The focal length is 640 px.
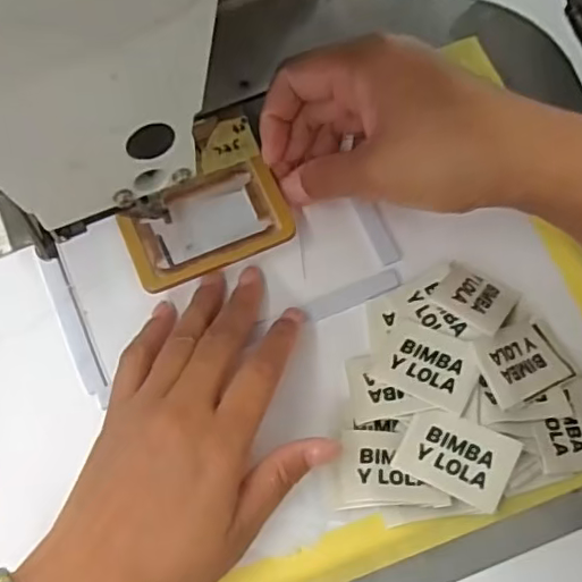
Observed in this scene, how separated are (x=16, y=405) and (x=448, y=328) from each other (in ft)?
0.702

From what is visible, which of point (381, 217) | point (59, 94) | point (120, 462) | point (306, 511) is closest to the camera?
point (59, 94)

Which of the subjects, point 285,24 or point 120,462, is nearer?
point 120,462

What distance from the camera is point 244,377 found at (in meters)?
0.272

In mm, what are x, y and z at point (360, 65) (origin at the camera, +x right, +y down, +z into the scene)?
(29, -90, 293)

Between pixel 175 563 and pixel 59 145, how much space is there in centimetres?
15.7

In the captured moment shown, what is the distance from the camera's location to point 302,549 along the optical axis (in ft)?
0.910

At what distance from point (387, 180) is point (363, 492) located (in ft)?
0.450

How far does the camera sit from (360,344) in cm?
32.1

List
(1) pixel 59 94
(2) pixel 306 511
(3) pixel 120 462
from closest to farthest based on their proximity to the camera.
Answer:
1. (1) pixel 59 94
2. (3) pixel 120 462
3. (2) pixel 306 511

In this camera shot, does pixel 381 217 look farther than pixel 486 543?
Yes

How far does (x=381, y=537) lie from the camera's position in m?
0.280

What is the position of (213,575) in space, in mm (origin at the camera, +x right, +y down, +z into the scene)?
(-32, 118, 245)

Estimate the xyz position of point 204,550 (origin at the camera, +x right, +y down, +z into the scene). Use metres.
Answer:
(-0.035, 0.106, 0.242)

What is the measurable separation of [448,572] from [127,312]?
0.204 m

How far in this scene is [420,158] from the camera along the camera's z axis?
28.3cm

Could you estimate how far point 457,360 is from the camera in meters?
0.298

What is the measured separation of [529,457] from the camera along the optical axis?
0.282 metres

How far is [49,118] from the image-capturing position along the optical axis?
0.679 ft

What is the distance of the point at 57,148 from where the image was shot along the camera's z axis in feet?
0.721

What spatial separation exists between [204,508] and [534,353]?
0.564 ft
